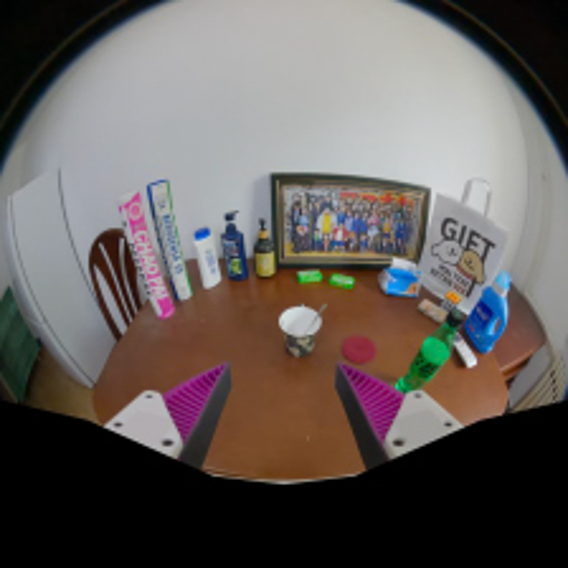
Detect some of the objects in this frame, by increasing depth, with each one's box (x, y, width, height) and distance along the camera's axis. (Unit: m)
- green glass bottle: [396, 309, 68, 84], 0.301 m
- pink long box: [119, 193, 56, 127], 0.416 m
- red round coaster: [342, 337, 33, 26], 0.528 m
- paper cup: [279, 307, 43, 51], 0.534 m
- white gift bag: [418, 178, 89, 136], 0.547 m
- blue tissue pack: [378, 259, 43, 38], 0.669 m
- dark blue pump bottle: [221, 210, 27, 71], 0.698 m
- white bottle: [195, 228, 26, 61], 0.719 m
- small green packet: [330, 274, 25, 15], 0.742 m
- wooden chair: [89, 228, 53, 112], 0.752 m
- small green packet: [297, 269, 25, 15], 0.763 m
- framed group photo: [271, 172, 160, 97], 0.767 m

